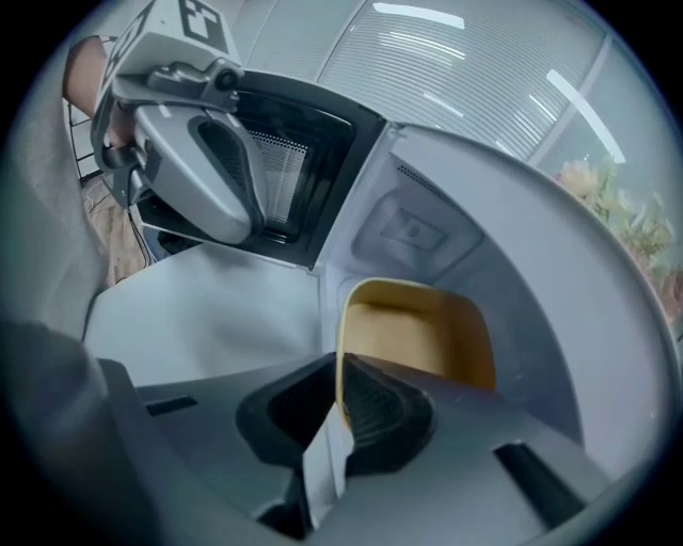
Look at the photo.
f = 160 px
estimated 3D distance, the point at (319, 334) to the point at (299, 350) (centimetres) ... 4
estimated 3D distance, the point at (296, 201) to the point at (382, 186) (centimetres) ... 11
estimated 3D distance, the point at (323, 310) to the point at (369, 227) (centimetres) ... 14
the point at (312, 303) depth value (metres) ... 0.25
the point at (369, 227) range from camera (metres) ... 0.23
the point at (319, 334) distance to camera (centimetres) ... 22
